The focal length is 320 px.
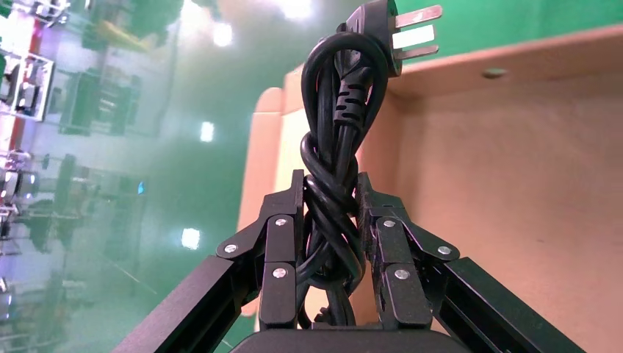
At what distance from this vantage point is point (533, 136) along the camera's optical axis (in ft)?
0.82

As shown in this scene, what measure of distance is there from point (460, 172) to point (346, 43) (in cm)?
19.3

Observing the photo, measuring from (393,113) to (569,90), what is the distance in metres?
0.14

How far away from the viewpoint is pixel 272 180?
1.395 ft

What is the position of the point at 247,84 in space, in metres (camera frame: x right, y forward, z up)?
(-0.096, 0.478, 0.143)

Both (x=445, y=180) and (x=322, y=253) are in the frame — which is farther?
(x=445, y=180)

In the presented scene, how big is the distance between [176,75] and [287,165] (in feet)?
1.21

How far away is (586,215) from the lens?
225 millimetres

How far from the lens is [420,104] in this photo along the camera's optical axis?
0.31 m

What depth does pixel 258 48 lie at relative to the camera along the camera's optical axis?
1.546 feet

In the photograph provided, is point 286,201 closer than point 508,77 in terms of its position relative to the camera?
Yes

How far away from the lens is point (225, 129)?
50.2 cm

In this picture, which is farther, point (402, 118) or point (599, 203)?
point (402, 118)

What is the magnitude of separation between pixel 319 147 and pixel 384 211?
44mm

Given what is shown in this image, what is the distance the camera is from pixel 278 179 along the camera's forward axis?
0.42 meters

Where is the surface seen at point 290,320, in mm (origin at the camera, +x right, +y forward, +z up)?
(-6, 81, -35)

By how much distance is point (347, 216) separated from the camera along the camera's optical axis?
14.6 cm
